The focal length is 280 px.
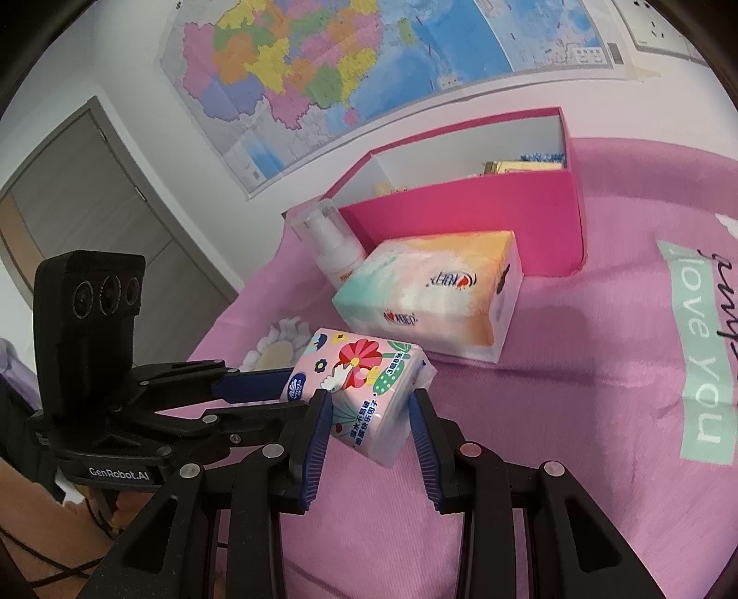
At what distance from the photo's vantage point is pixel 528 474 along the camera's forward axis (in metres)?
0.065

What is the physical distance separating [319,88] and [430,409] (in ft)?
1.679

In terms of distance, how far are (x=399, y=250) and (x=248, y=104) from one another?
0.559 meters

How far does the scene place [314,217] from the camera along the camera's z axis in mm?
227

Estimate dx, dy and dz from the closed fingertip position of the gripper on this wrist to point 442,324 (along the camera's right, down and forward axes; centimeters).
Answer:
(4.2, -3.5, 3.9)

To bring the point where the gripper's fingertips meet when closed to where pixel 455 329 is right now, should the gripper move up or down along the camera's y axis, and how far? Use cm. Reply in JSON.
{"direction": "up", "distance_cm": 3.2}

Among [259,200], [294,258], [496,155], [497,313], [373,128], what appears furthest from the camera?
[259,200]

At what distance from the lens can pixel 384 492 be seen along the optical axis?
149mm

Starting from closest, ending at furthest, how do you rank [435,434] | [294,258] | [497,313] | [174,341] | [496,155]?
[435,434] → [497,313] → [496,155] → [294,258] → [174,341]

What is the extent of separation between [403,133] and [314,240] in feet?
0.917

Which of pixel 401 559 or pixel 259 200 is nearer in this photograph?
pixel 401 559

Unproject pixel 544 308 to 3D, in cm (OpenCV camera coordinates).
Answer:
(12.6, -1.0, 18.0)

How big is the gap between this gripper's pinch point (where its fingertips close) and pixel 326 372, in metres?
0.028

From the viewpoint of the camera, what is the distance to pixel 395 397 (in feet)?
0.366

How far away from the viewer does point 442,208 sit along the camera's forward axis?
201 mm

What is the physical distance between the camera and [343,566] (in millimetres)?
121

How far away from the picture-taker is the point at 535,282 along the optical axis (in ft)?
0.657

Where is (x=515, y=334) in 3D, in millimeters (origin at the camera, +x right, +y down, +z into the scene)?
(100, 8, 179)

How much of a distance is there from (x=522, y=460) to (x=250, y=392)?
0.160 meters

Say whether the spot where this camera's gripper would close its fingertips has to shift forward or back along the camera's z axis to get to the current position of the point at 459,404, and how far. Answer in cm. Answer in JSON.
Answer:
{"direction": "forward", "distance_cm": 3.9}

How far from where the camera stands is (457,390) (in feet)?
0.575

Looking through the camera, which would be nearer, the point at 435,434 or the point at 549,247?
the point at 435,434

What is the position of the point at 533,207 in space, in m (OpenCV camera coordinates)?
(0.108, -0.077, 0.156)

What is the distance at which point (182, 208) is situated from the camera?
1.139 metres

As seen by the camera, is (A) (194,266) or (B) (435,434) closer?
(B) (435,434)

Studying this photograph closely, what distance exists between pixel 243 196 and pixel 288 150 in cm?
33.1

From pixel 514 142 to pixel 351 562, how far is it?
16.37 inches
